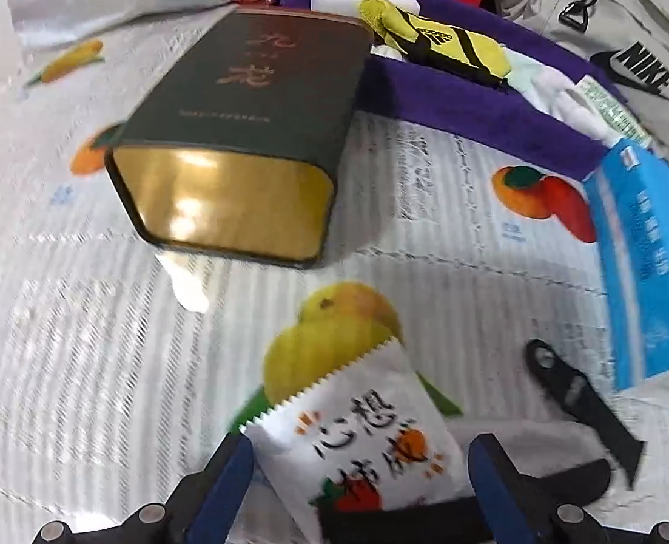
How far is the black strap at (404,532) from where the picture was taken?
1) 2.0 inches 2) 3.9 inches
2) 3.9 inches
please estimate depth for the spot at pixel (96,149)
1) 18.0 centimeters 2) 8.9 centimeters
1) 18.0 centimeters
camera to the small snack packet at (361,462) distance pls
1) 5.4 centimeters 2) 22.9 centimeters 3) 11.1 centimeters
3) 11.1 centimeters
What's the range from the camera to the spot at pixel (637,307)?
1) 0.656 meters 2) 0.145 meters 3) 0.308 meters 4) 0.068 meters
2) 0.145 meters
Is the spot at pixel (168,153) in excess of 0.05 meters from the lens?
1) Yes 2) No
1) Yes
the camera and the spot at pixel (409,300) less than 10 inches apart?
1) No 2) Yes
2) Yes
